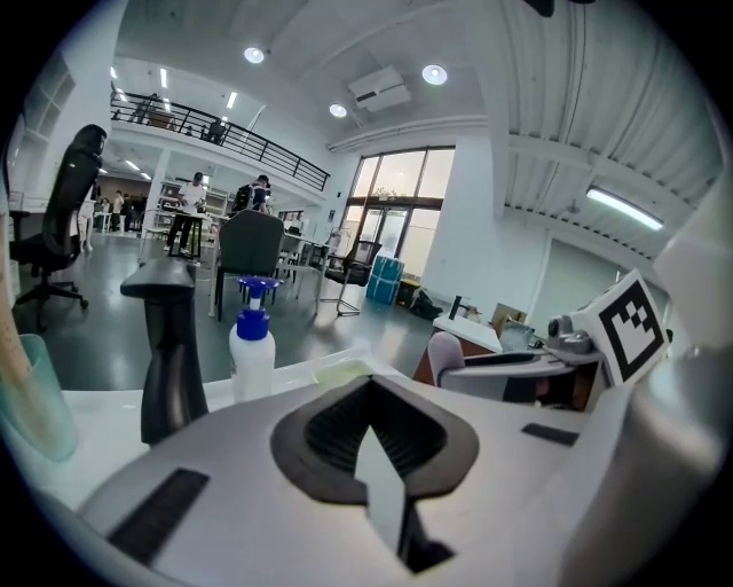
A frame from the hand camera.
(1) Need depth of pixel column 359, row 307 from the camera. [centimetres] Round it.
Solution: about 242 centimetres
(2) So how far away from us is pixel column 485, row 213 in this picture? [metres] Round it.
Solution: about 2.78 metres
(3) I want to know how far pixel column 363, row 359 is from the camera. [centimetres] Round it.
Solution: about 35 centimetres
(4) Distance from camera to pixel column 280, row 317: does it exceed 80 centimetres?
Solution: yes
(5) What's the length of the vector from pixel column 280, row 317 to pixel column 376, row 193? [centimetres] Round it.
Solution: about 436 centimetres
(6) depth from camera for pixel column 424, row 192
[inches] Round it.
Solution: about 145 inches
